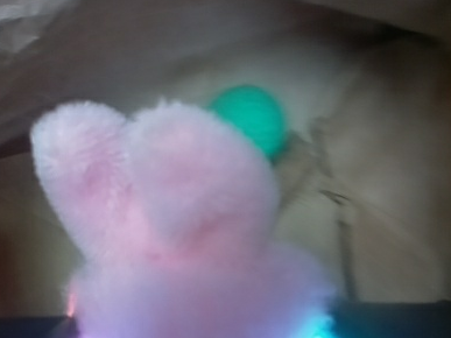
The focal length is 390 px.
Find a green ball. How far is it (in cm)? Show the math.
Position in the image: (247, 106)
Edge pixels: (226, 90), (285, 139)
Size in the image = √((285 − 226)² + (139 − 90)²) = 77 px
Actual size ≈ 3.5 cm
Distance from the camera = focal length × actual size ÷ size in the image = 390 × 3.5 ÷ 77 = 17.7 cm
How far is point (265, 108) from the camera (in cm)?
16.7
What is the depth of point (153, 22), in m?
0.171
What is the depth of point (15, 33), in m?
0.093
